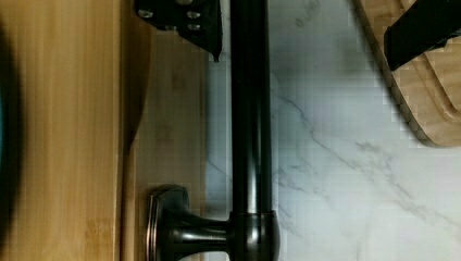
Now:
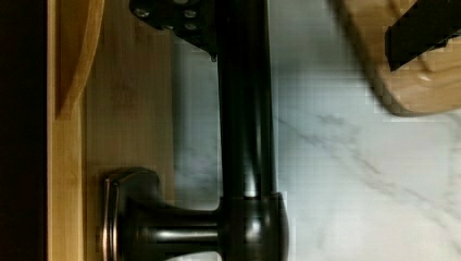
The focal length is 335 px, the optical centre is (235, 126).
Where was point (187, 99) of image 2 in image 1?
hidden
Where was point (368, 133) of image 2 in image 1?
[402, 160]
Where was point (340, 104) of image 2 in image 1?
[377, 135]
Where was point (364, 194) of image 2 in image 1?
[397, 214]
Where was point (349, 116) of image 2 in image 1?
[385, 145]
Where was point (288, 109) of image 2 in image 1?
[331, 136]
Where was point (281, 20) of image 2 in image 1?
[326, 59]
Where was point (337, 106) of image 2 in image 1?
[375, 135]
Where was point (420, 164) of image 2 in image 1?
[449, 190]
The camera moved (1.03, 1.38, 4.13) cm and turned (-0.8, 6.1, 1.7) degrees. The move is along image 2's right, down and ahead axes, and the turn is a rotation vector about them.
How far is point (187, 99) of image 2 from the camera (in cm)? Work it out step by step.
Match in image 1: hidden, so can't triangulate
Depth ≈ 22.7 cm
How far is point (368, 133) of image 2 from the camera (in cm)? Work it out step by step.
Match in image 1: (402, 160)
Lens distortion: small
With the camera's turn undone = (402, 160) rotated by (0.8, -6.1, -1.7) degrees = (360, 150)
Disparity in y = 150 - 133 = 17 px
Pixels from centre = 150 - 126 = 24 px
Depth = (focal length · move down - pixels from centre · move ahead) / disparity = (335 · 1.38 - 24 · 4.13) / 17 = (462.3 - 99.12) / 17 = 363.18 / 17 = 21.4 cm
